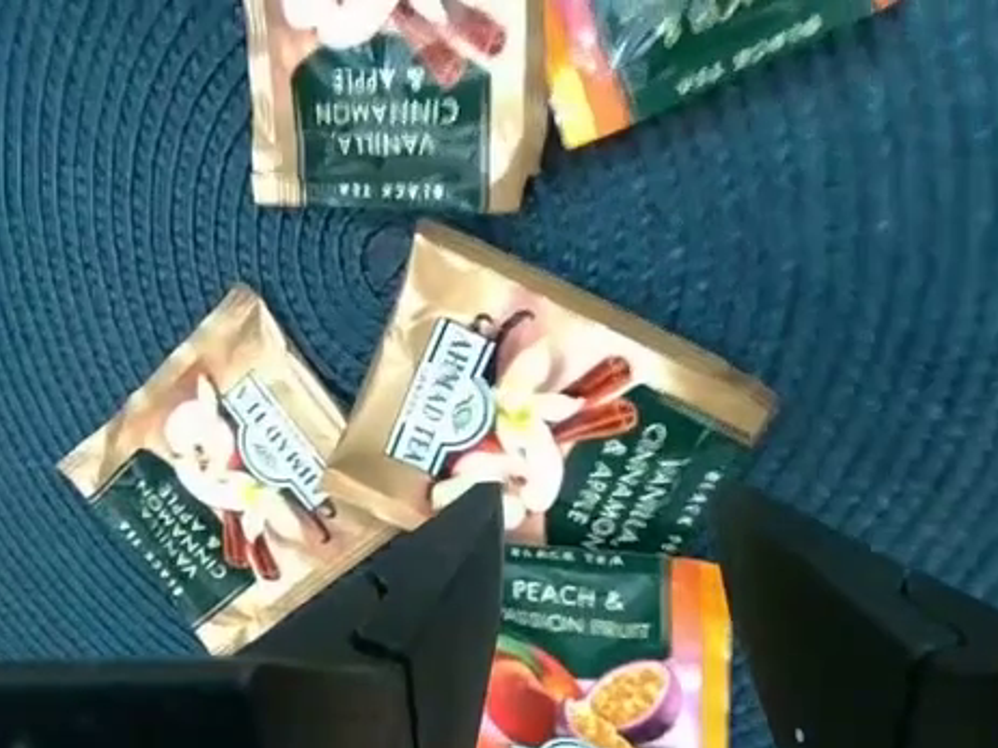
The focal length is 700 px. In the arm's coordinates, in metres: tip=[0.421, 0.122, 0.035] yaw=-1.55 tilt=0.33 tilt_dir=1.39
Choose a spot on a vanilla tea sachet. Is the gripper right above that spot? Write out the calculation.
Vanilla tea sachet: pixel (544, 434)
Spot straight below the gripper: (660, 439)
Offset right in the image ≈ -0.023 m
Offset up in the image ≈ -0.001 m
Image right, in the arm's axes = (cos(yaw), sin(yaw)) = (cos(-1.55), sin(-1.55)) = (0.021, -1.000)
Image up, in the arm's axes = (-sin(yaw), cos(yaw)) = (1.000, 0.021)
Move = offset right × image right + offset up × image up = -0.023 × (0.021, -1.000) + (-0.001) × (1.000, 0.021) = (-0.001, 0.023) m
Goal = tip + move = (0.421, 0.122) + (-0.001, 0.023) = (0.420, 0.145) m
Distance to move = √((-0.001)² + 0.023²) = 0.023 m
Lined up (within 0.02 m)? 0.023 ≥ 0.02, so no
